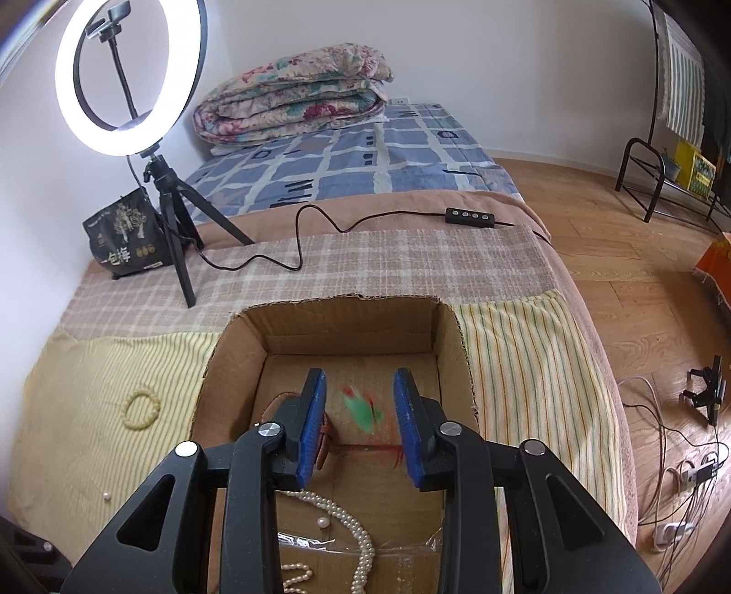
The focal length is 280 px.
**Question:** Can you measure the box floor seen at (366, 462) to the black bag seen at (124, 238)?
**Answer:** The distance from the box floor seen at (366, 462) to the black bag seen at (124, 238) is 50.7cm.

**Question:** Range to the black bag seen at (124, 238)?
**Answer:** The camera is separated from the black bag seen at (124, 238) by 35.4cm.

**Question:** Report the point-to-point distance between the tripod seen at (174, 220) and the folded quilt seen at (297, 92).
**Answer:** The 3D distance between the tripod seen at (174, 220) and the folded quilt seen at (297, 92) comes to 74.6cm.

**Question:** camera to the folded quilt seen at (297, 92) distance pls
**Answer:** The image puts the folded quilt seen at (297, 92) at a depth of 72.6cm.

